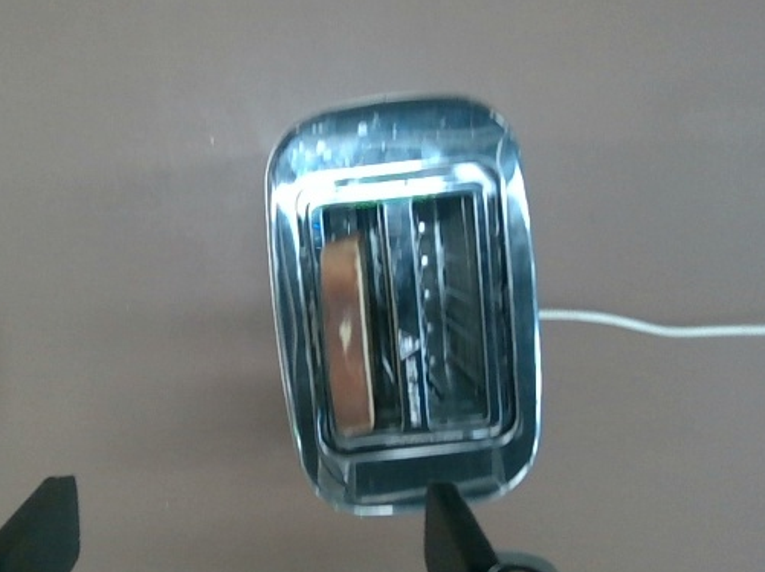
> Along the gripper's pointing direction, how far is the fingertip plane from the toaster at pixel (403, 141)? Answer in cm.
Close to 18.8 cm.
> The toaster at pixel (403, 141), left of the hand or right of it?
It's right for the toaster at pixel (403, 141).
